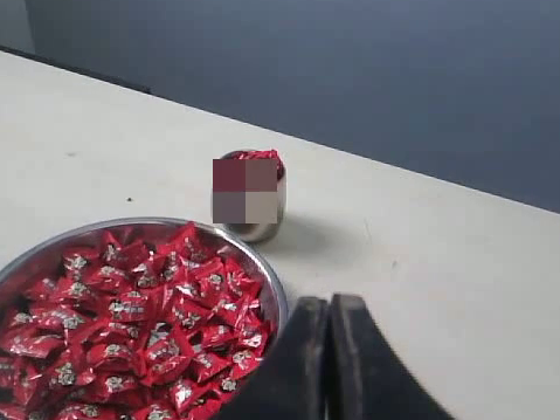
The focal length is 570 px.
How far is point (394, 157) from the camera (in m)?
1.070
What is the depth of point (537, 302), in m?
0.565
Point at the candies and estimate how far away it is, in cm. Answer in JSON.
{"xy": [125, 336], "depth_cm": 44.7}
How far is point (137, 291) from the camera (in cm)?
48.8
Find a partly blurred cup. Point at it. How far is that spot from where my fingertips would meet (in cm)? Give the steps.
Where the fingertips would meet: pixel (329, 335), depth ≈ 12.0 cm
Partly blurred cup: pixel (265, 225), depth ≈ 56.0 cm
Forward = object depth − fingertip depth = 56.0 − 12.0 = 44.0 cm
Right of the fingertips ≈ -6.4 cm
Down from the fingertips ≈ 0.9 cm
Distance = √(forward² + right² + down²) = √(44.0² + (-6.4)² + 0.9²) = 44.5 cm
